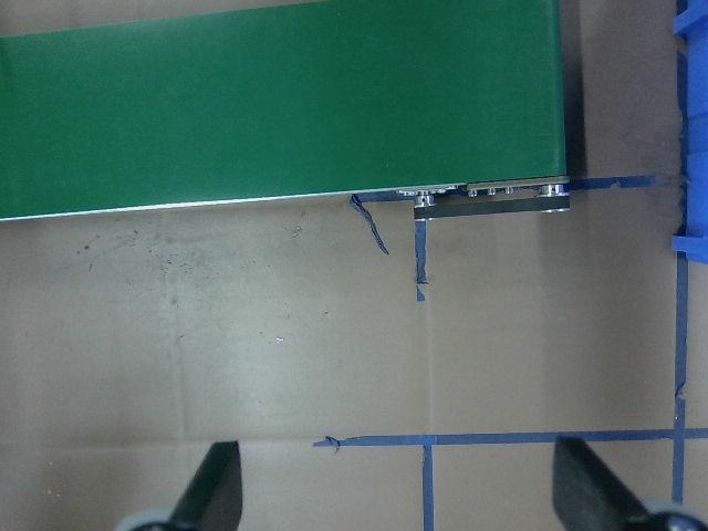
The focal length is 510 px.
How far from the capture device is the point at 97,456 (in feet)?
1.752

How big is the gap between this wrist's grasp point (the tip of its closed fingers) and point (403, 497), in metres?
0.396

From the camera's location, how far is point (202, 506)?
0.368ft

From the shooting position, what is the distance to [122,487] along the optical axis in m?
0.536

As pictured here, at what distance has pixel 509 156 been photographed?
401 mm

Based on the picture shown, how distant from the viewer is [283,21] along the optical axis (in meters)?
0.405

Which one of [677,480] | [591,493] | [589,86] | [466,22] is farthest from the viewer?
[677,480]

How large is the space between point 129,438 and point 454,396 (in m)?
0.333

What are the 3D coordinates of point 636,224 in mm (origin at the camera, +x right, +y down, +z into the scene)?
(257, -38, 471)

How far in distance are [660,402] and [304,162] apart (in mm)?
399

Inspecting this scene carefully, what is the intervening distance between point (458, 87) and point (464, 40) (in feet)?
0.118

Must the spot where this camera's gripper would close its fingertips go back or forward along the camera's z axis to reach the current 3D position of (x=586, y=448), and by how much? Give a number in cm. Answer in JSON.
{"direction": "back", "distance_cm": 2.4}

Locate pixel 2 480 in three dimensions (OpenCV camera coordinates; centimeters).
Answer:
(-37.8, 23.0, 54.5)

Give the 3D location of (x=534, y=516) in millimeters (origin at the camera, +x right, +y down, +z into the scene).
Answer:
(176, 247, 506)

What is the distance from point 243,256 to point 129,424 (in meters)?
0.213

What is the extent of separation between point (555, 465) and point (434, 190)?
29.5 cm

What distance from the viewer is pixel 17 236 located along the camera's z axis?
1.691 feet

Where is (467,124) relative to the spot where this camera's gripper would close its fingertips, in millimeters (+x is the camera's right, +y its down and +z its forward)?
(75, -168, 242)

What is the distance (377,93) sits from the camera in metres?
0.405

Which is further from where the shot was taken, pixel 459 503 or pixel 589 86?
pixel 459 503

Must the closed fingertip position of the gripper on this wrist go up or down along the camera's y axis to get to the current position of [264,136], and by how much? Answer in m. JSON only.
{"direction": "up", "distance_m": 0.162}

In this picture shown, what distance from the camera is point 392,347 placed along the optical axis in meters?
0.500

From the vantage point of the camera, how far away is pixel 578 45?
0.458 m

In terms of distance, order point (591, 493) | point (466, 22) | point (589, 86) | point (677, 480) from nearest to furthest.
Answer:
point (591, 493)
point (466, 22)
point (589, 86)
point (677, 480)

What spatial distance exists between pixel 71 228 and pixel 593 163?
0.504 metres

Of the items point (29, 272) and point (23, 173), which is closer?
point (23, 173)

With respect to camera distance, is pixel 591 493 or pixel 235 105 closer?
pixel 591 493
